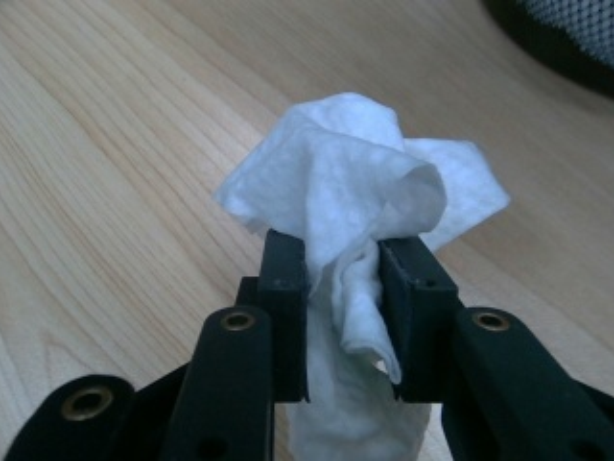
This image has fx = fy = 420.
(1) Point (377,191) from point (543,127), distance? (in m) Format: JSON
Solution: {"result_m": 0.121}
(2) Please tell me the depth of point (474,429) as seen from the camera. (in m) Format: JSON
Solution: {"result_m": 0.064}
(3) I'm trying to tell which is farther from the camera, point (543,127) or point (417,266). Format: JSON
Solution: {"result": "point (543,127)"}
